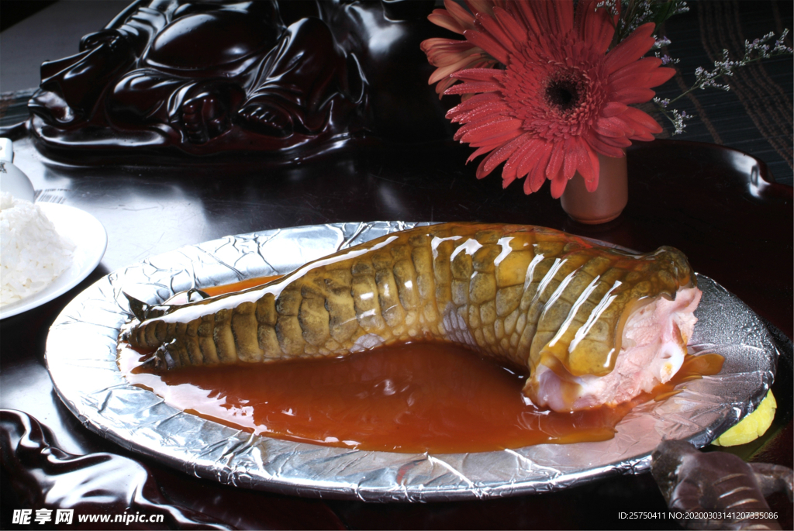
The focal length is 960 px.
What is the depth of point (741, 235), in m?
0.63
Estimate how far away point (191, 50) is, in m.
0.85
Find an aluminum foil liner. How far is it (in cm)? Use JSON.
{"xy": [346, 466], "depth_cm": 46.6}
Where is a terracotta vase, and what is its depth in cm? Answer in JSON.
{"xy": [602, 195], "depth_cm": 64.4}
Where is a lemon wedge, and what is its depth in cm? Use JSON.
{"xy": [750, 425], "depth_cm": 47.7}
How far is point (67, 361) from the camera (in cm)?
55.9
